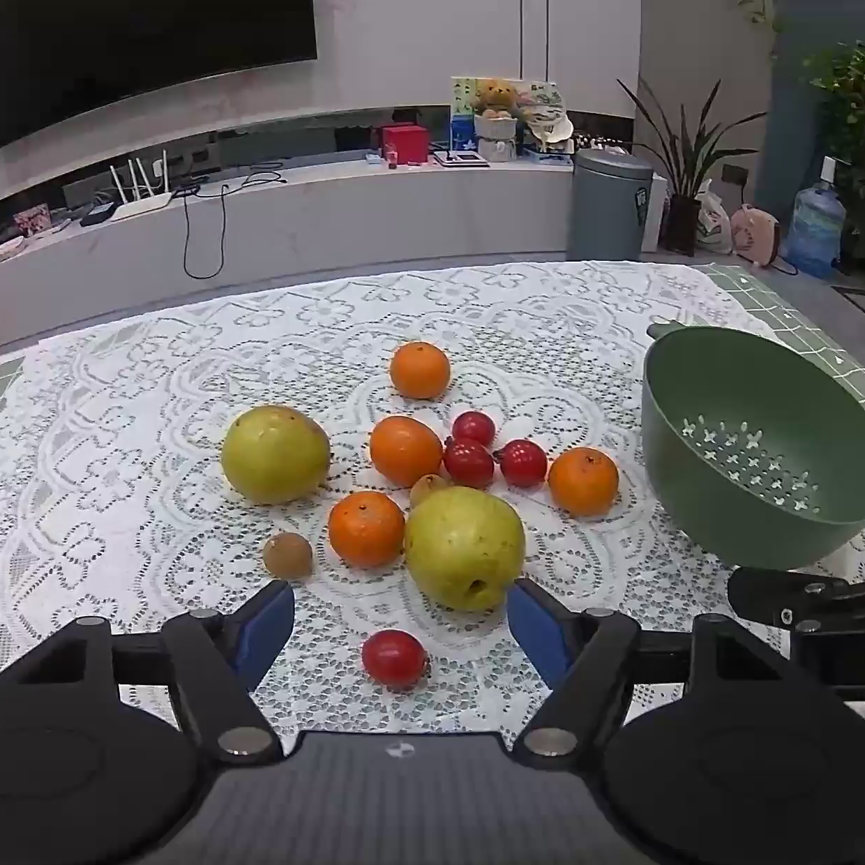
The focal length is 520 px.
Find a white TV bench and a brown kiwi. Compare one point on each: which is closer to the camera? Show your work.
White TV bench: pixel (272, 231), depth: about 142.9 cm
Brown kiwi: pixel (287, 555), depth: about 28.1 cm
Comparison: 28.1 < 142.9
Answer: brown kiwi
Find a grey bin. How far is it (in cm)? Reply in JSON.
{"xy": [610, 203], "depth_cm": 131.2}
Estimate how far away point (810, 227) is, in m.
1.565
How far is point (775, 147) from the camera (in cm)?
156.3
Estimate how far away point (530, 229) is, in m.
1.564
